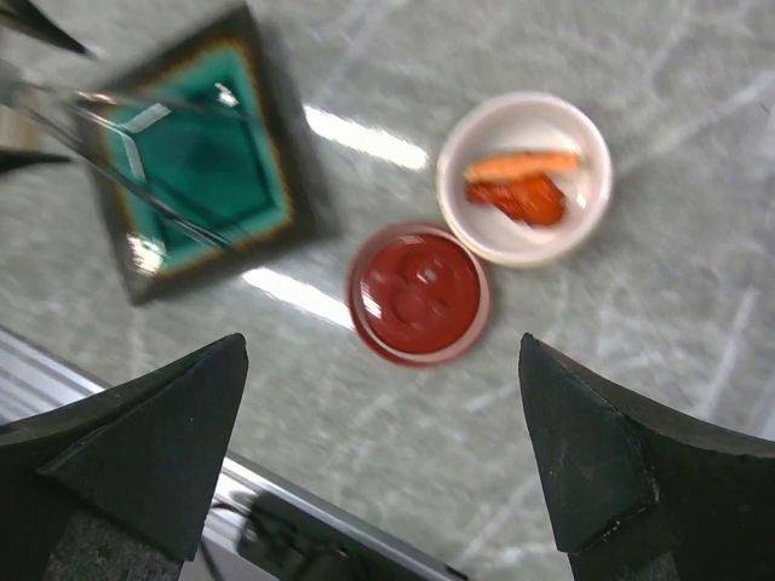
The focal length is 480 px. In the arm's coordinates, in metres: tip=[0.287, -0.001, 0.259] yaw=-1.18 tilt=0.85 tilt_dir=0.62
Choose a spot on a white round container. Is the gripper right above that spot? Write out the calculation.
White round container: pixel (483, 136)
Where the gripper would land: (470, 293)
Offset right in the image ≈ 0.013 m
Offset up in the image ≈ 0.115 m
Image right, in the arm's axes = (cos(yaw), sin(yaw)) = (cos(-1.18), sin(-1.18)) = (0.381, -0.925)
Image up, in the arm's axes = (-sin(yaw), cos(yaw)) = (0.925, 0.381)
Move = offset right * image right + offset up * image up = 0.013 * (0.381, -0.925) + 0.115 * (0.925, 0.381) = (0.111, 0.032) m
New position = tip + move = (0.287, -0.001) + (0.111, 0.032) = (0.398, 0.031) m
Distance to move = sqrt(0.111^2 + 0.032^2) = 0.116 m
Lined up (within 0.02 m)? 0.116 >= 0.02, so no
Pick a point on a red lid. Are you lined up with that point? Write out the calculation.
Red lid: pixel (418, 292)
Where the gripper would land: (470, 293)
Offset right in the image ≈ -0.042 m
Offset up in the image ≈ 0.000 m
Image right, in the arm's axes = (cos(yaw), sin(yaw)) = (cos(-1.18), sin(-1.18)) = (0.381, -0.925)
Image up, in the arm's axes = (-sin(yaw), cos(yaw)) = (0.925, 0.381)
Move = offset right * image right + offset up * image up = -0.042 * (0.381, -0.925) + 0.000 * (0.925, 0.381) = (-0.016, 0.039) m
New position = tip + move = (0.287, -0.001) + (-0.016, 0.039) = (0.271, 0.038) m
Distance to move = sqrt((-0.016)^2 + 0.039^2) = 0.042 m
Lined up (within 0.02 m)? 0.042 >= 0.02, so no
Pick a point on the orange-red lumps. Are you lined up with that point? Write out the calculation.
Orange-red lumps: pixel (523, 195)
Where the gripper would land: (470, 293)
Offset right in the image ≈ 0.040 m
Offset up in the image ≈ 0.071 m
Image right, in the arm's axes = (cos(yaw), sin(yaw)) = (cos(-1.18), sin(-1.18)) = (0.381, -0.925)
Image up, in the arm's axes = (-sin(yaw), cos(yaw)) = (0.925, 0.381)
Move = offset right * image right + offset up * image up = 0.040 * (0.381, -0.925) + 0.071 * (0.925, 0.381) = (0.081, -0.010) m
New position = tip + move = (0.287, -0.001) + (0.081, -0.010) = (0.368, -0.011) m
Distance to move = sqrt(0.081^2 + (-0.010)^2) = 0.082 m
Lined up (within 0.02 m)? 0.082 >= 0.02, so no
